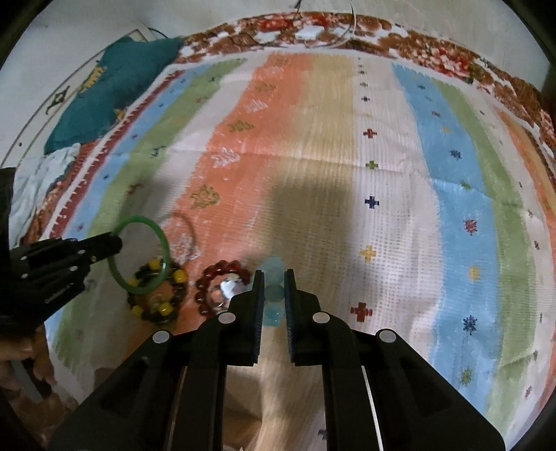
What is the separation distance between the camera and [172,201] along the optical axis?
25.4cm

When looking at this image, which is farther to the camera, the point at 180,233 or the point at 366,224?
the point at 180,233

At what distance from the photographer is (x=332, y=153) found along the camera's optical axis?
25.3 centimetres

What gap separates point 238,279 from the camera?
191 mm

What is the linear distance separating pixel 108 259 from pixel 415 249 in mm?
295

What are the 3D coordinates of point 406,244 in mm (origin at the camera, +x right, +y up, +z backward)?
(131, -17, -187)

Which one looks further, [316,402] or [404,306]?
[404,306]

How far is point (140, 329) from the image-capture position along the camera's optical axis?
7.21 inches

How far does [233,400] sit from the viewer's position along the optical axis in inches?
5.73

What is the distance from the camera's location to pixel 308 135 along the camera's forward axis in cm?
27.3

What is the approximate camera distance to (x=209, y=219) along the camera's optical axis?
232mm

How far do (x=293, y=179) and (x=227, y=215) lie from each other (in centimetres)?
8.6

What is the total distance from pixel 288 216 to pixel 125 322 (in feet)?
0.749

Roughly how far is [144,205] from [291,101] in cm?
28.7

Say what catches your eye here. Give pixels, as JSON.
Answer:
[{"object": "dark red bead bracelet", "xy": [222, 269]}, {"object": "black-and-yellow bead bracelet", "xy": [167, 305]}]

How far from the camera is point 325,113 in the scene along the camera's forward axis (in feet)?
0.963

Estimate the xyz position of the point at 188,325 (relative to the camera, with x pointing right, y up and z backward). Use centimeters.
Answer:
(-8.7, -9.7, -18.3)

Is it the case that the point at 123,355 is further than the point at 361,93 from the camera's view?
No
